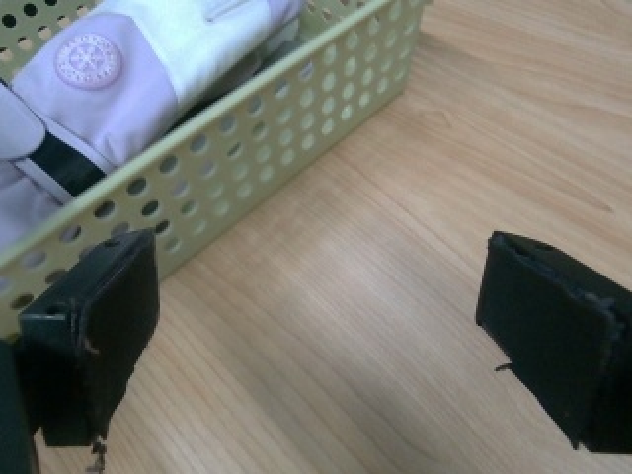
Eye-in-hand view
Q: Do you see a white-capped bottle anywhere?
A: no
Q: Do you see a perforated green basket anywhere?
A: yes
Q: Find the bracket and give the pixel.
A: I don't see any bracket in this image.
